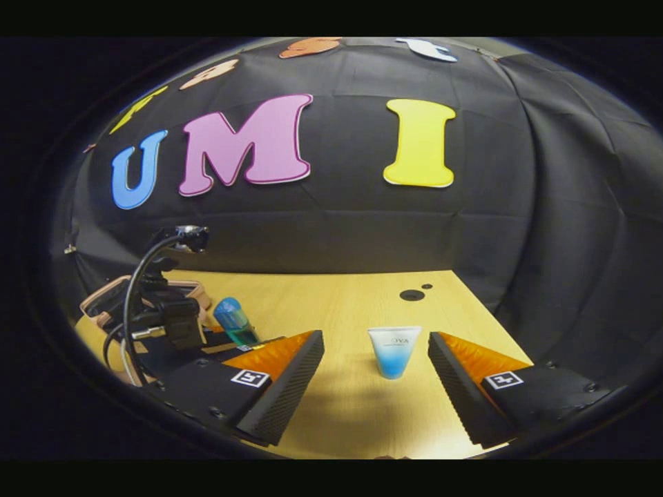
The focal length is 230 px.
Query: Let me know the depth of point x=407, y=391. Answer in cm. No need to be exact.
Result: Maybe 21 cm.
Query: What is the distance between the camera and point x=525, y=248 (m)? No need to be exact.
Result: It's roughly 0.48 m from the lens.
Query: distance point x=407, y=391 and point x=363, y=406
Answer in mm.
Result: It's about 62 mm.
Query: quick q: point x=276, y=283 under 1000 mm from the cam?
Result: Yes.
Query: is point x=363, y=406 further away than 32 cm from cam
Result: No.
